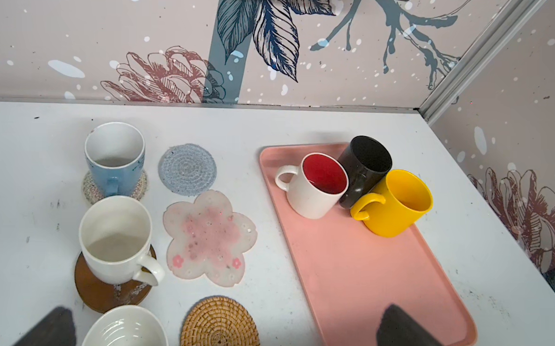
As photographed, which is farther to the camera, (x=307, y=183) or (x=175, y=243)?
(x=307, y=183)

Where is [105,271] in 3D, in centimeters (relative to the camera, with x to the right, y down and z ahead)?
(-19.8, 10.5, 34.5)

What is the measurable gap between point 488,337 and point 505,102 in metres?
0.488

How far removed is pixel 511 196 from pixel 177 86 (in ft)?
2.579

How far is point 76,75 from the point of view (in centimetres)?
55.3

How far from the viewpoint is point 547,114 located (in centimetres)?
74.2

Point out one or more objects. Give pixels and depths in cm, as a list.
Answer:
- white cup (117, 240): 41.1 cm

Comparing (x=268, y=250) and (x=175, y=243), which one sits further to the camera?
(x=268, y=250)

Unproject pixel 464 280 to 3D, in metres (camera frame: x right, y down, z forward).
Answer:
(0.322, 0.173, 0.648)

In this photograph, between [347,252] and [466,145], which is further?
[466,145]

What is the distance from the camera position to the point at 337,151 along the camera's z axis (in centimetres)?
72.4

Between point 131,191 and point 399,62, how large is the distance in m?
0.691

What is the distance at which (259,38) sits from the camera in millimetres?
640

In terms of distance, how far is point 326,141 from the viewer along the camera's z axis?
0.744 metres

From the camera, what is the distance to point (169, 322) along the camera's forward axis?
42.4 centimetres

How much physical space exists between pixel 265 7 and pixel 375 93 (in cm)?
41.5

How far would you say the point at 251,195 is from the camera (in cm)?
58.7

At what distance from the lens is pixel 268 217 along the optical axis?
575 millimetres
